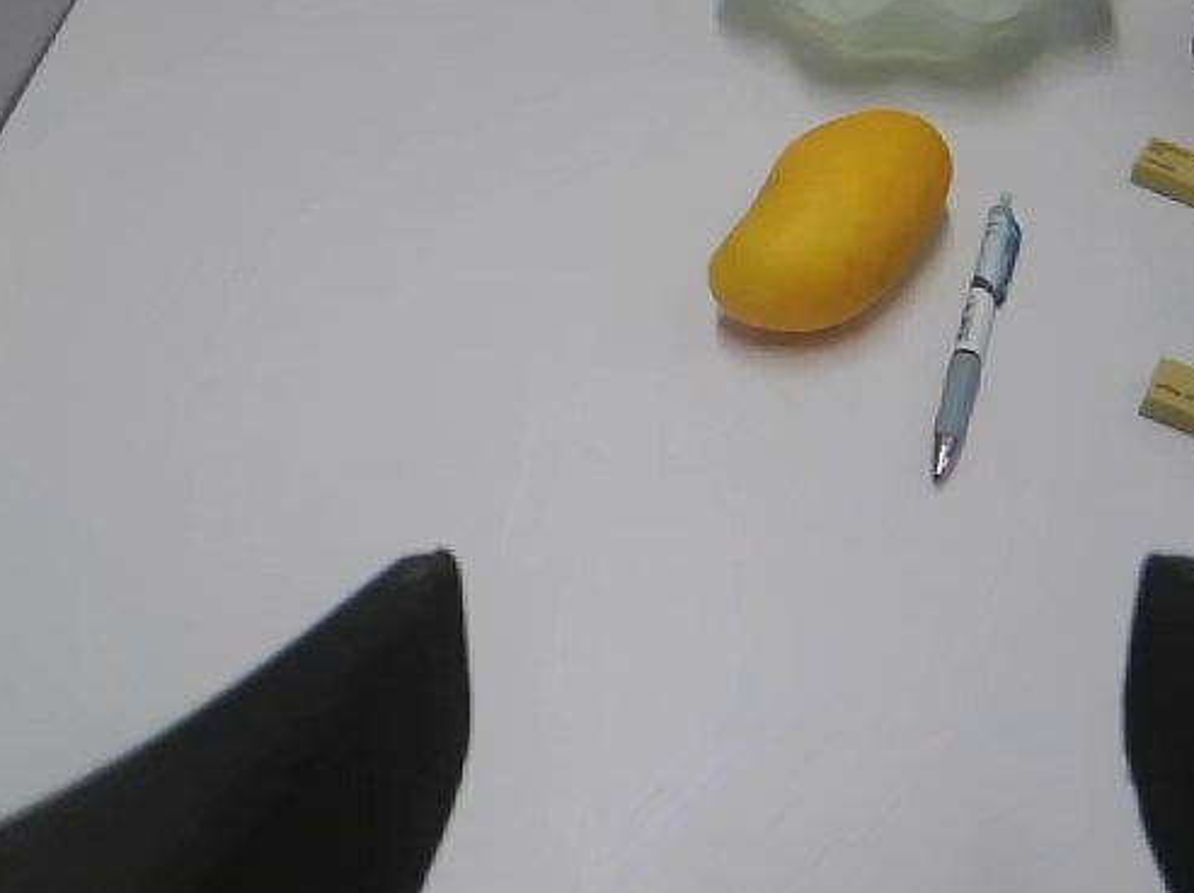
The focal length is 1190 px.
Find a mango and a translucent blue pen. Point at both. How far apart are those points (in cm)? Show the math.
Mango: pixel (848, 206), depth ~ 43.7 cm
Translucent blue pen: pixel (999, 248), depth ~ 48.3 cm
Offset in the image plane ~ 6.5 cm
Depth offset = 48.3 - 43.7 = 4.6 cm
Total distance = sqrt(offset in the image plane**2 + depth offset**2) = sqrt(6.5**2 + 4.6**2) = 8.0 cm
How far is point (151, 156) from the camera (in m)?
0.523
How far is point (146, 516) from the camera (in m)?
0.403
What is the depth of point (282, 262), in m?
0.482
